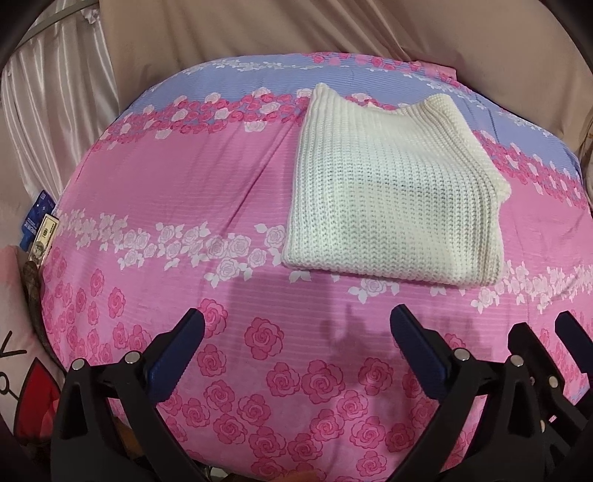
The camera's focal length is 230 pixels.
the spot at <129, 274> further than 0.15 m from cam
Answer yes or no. Yes.
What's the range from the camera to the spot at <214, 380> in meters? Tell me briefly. Approximately 0.157 m.
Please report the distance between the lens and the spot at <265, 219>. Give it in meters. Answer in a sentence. It's 0.237 m away.
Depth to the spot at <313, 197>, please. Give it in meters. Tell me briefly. Close to 0.185 m.
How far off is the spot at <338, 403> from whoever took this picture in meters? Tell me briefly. Roughly 0.149 m from the viewpoint.
